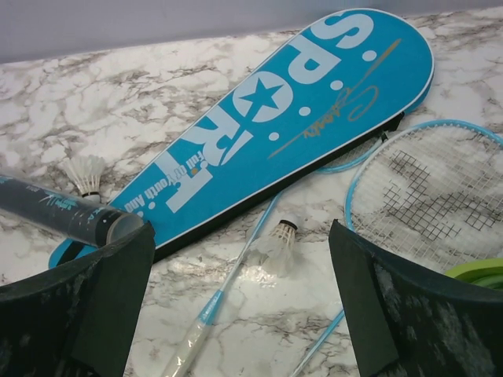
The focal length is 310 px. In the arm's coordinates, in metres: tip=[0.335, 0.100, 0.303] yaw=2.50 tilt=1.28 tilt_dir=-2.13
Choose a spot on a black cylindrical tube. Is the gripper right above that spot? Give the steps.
Black cylindrical tube: at (95, 224)
Going straight down, the gripper lands at: (301, 286)
Offset right in the image ≈ -0.262 m
Offset up in the image ≈ 0.079 m
Image right, in the arm's axes = (cos(yaw), sin(yaw)) = (cos(2.50), sin(2.50)) = (-0.801, 0.598)
Image up, in the arm's axes = (-sin(yaw), cos(yaw)) = (-0.598, -0.801)
Move = offset right · image right + offset up · image up = -0.262 · (-0.801, 0.598) + 0.079 · (-0.598, -0.801) = (0.163, -0.220) m
Goal = tip + move = (0.335, 0.100) + (0.163, -0.220) = (0.498, -0.120) m
Length of the move = √(0.163² + (-0.220)²) = 0.274 m
Lined up (within 0.02 m)? 0.274 ≥ 0.02, so no
